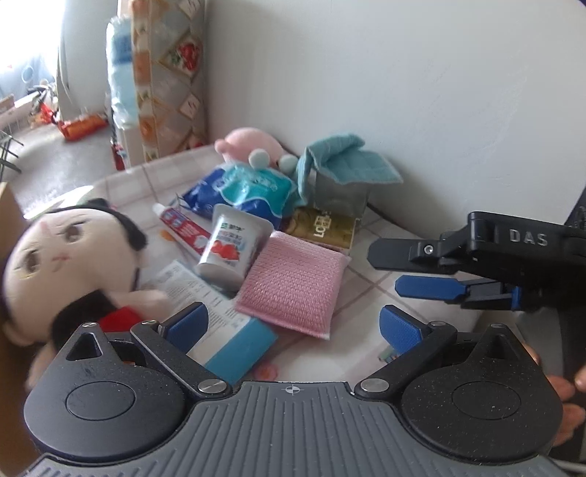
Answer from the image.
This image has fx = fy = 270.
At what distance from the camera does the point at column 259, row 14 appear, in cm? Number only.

40.7

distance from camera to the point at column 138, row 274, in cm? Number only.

20.8

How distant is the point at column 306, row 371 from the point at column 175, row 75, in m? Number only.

0.685

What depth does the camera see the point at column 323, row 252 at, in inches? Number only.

10.5

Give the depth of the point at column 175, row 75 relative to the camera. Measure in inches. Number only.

21.4

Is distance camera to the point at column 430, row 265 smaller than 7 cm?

No.

